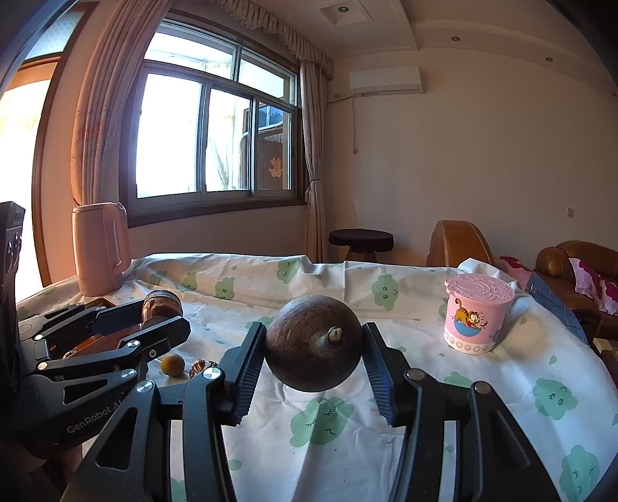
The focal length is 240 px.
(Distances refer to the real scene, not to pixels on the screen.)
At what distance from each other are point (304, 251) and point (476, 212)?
182.0 centimetres

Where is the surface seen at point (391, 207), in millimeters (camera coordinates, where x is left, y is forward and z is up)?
(-822, 2285, 597)

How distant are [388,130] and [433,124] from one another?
485 millimetres

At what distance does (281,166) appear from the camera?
7.305ft

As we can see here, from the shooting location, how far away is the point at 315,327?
0.318 feet

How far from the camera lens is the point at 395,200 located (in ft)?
7.368

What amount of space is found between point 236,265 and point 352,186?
7.371 ft

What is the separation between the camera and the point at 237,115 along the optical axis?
1608mm

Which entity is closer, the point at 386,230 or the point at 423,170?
the point at 423,170

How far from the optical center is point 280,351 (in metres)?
0.097

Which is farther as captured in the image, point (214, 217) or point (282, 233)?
point (282, 233)

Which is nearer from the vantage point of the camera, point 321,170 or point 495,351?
point 495,351

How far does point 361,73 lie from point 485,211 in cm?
192.5

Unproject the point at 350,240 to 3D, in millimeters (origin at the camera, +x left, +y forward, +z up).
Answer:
(-331, 2013, 219)

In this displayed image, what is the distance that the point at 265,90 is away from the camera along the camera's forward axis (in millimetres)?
1844

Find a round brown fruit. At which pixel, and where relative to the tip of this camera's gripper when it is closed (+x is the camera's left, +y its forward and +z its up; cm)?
(313, 341), offset (0.0, -3.6, 0.6)

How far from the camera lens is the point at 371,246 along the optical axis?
1.975m

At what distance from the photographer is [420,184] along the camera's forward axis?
2.072m
